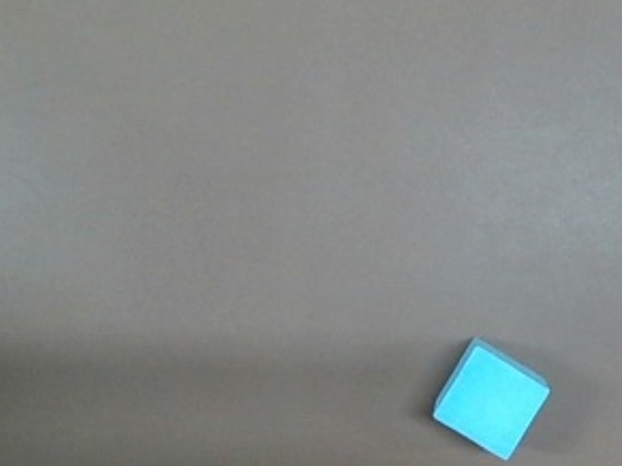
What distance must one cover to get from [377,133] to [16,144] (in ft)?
0.88

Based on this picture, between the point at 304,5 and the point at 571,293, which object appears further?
the point at 304,5

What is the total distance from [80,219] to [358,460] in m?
0.28

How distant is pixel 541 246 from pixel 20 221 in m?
0.39

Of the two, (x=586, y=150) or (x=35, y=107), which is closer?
(x=586, y=150)

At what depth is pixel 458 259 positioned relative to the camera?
60.8cm

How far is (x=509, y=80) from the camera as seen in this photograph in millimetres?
605

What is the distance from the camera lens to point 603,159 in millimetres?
591

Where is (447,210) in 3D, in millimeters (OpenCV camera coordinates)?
(101, -16, 611)

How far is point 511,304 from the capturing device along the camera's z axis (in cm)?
60.0

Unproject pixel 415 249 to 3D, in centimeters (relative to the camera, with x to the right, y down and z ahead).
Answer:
(7.8, 1.2, 61.4)

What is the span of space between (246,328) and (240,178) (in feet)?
0.36

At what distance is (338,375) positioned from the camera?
62.2cm

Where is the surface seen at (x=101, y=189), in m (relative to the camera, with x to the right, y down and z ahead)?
(-0.151, -0.030, 0.658)

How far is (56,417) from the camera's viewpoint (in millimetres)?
660

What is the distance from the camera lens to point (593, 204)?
591 millimetres

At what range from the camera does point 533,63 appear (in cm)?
60.2

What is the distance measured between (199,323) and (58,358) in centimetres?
11.2

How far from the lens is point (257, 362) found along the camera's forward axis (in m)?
0.63

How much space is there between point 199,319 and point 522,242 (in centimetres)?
24.8

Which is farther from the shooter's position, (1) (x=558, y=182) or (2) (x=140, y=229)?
(2) (x=140, y=229)
